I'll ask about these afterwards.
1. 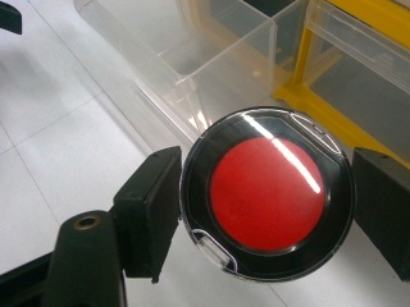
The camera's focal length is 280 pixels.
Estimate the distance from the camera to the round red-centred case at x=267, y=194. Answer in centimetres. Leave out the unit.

8.2

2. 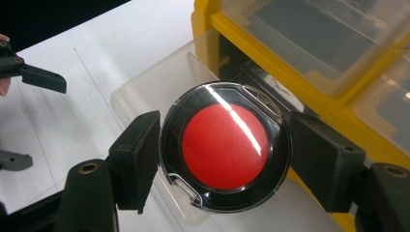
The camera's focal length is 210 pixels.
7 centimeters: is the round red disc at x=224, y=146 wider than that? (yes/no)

No.

